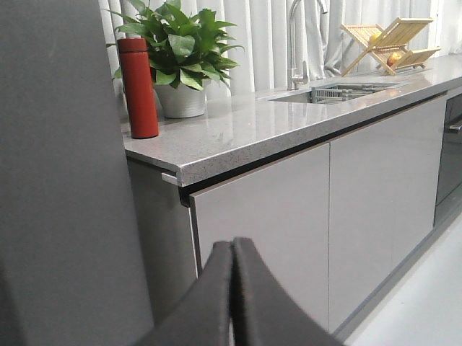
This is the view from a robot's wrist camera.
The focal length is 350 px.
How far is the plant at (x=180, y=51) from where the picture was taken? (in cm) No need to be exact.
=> 93 centimetres
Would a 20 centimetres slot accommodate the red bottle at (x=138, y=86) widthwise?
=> yes
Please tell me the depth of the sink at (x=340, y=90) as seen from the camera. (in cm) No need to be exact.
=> 153 centimetres
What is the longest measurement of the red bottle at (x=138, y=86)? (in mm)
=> 230 millimetres
